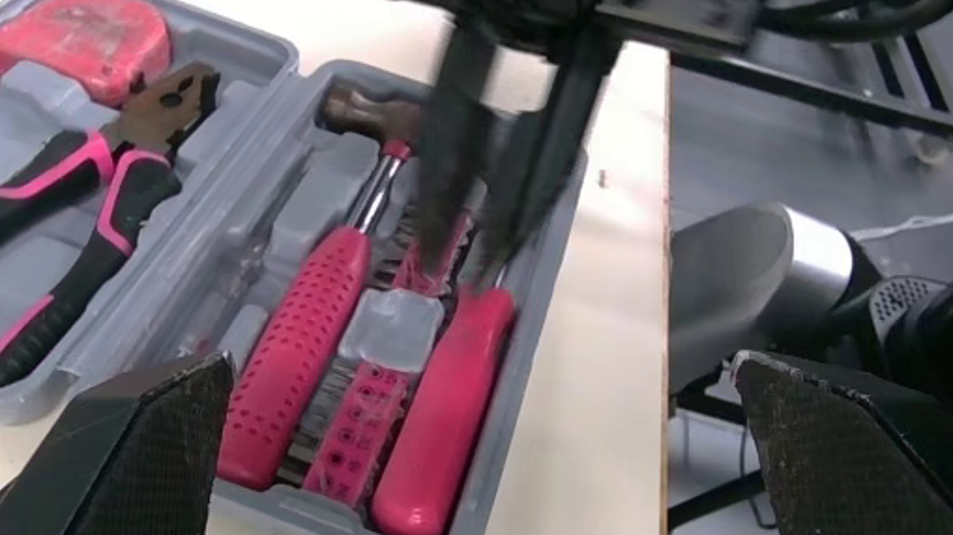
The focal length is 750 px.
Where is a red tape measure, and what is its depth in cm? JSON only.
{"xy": [79, 28], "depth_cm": 29.8}
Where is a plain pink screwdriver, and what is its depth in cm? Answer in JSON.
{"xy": [448, 414], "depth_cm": 22.1}
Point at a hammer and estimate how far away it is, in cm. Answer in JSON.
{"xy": [298, 348], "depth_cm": 22.9}
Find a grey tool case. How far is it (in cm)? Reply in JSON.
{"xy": [272, 133], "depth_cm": 28.5}
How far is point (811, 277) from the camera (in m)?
0.406
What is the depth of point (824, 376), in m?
0.086
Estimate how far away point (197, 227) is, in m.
0.250
